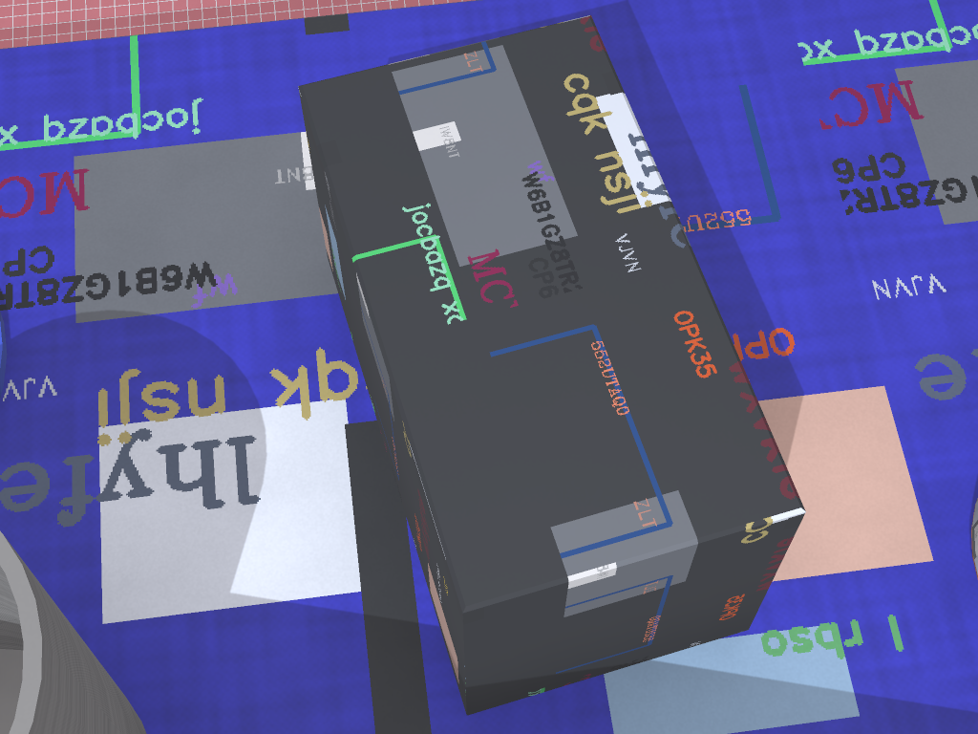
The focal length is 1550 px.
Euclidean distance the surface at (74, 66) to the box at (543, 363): 195 mm
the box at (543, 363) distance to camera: 304 mm
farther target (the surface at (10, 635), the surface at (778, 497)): The surface at (10, 635)
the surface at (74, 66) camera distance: 428 mm
